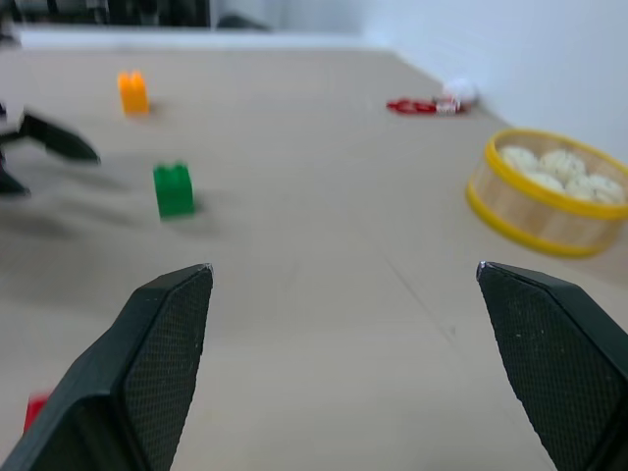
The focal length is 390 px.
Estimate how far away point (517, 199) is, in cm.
39.0
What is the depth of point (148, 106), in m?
0.510
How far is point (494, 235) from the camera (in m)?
0.388
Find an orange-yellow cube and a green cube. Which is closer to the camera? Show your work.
Orange-yellow cube: pixel (131, 85), depth ≈ 47.3 cm
Green cube: pixel (173, 183), depth ≈ 33.0 cm
Comparison: 33.0 < 47.3
Closer to the camera: green cube
